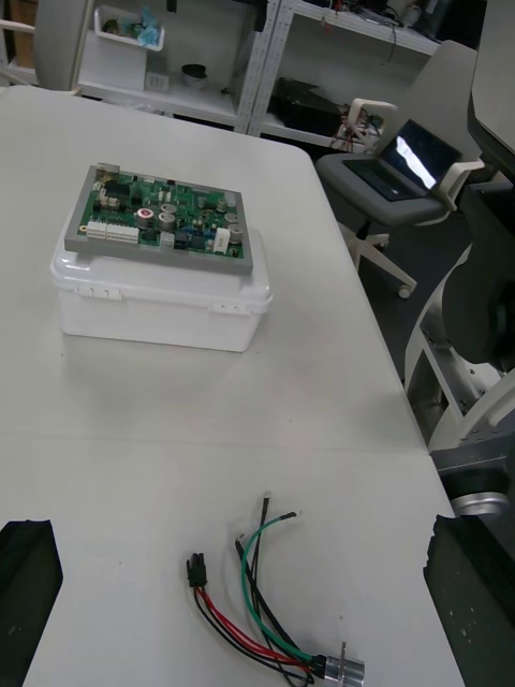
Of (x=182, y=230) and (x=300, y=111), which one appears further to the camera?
(x=300, y=111)

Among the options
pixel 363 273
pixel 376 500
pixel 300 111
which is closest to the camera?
pixel 376 500

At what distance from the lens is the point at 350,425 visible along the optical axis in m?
0.541

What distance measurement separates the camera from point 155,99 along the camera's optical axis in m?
2.554

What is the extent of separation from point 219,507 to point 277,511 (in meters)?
0.061

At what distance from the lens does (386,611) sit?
39.8 cm

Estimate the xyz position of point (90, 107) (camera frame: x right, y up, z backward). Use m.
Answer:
(-0.386, 0.554, -0.985)

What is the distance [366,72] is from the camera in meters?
2.824

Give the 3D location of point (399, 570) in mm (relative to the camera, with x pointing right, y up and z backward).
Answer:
(149, -235, -428)

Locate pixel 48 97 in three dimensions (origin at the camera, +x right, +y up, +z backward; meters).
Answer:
(-0.477, 0.570, -0.968)

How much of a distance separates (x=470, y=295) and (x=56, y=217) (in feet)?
1.996

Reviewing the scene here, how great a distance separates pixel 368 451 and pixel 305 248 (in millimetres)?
431

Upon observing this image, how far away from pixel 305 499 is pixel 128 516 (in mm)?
184

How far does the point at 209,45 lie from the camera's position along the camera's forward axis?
2597mm

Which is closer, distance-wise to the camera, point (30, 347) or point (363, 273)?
point (30, 347)

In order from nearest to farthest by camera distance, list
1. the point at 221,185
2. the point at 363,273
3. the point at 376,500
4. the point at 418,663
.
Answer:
the point at 418,663, the point at 376,500, the point at 221,185, the point at 363,273

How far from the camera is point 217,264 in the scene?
1.473ft

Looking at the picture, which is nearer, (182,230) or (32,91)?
(182,230)

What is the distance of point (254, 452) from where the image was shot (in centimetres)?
47.6

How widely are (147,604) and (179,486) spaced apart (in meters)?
0.107

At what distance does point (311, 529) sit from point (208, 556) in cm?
11.1

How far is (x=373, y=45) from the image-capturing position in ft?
8.875

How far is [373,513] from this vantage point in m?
0.464
